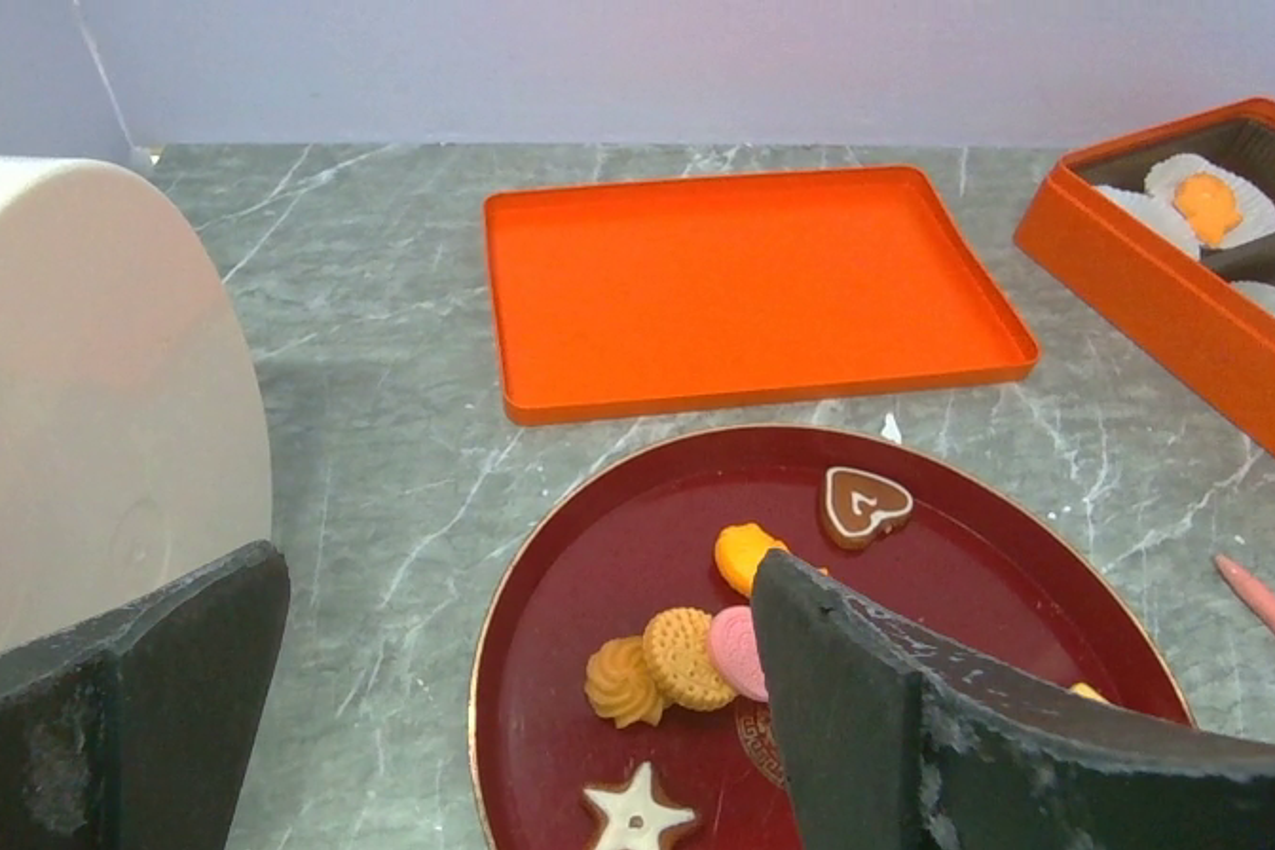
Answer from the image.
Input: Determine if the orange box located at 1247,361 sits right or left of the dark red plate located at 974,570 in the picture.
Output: right
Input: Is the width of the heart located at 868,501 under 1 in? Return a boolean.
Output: False
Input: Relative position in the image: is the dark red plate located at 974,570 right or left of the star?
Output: right
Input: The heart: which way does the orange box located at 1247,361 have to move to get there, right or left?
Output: left
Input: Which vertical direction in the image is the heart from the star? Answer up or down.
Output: up
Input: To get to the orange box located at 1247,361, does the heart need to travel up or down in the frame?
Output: up
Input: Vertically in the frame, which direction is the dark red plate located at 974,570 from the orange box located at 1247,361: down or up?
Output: down
